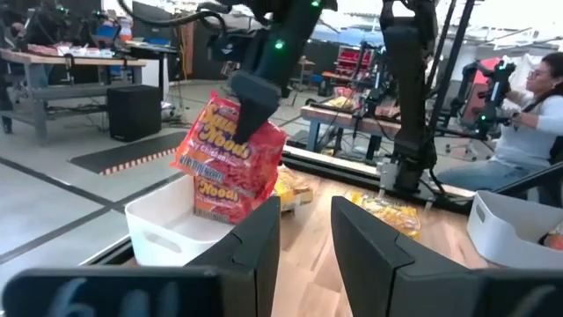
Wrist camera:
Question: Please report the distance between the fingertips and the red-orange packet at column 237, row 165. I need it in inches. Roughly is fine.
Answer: 12 in, roughly.

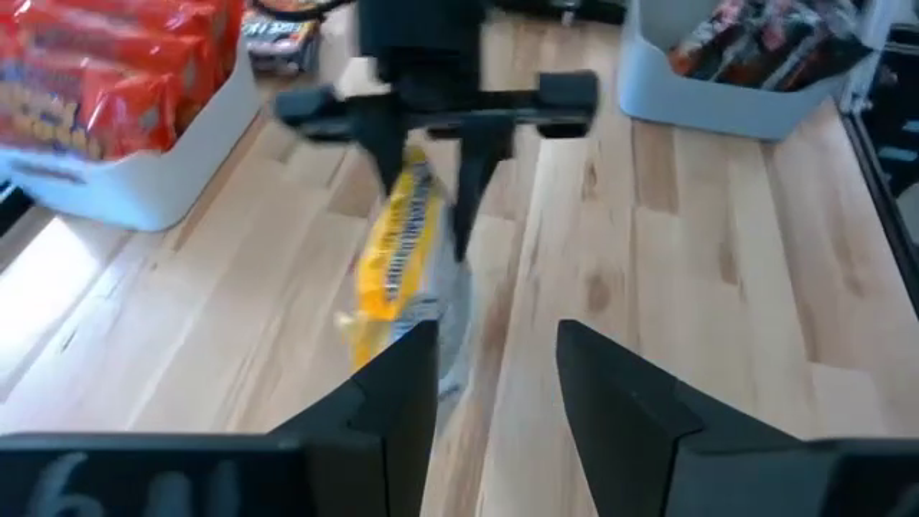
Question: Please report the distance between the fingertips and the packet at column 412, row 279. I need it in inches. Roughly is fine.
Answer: 5 in, roughly.

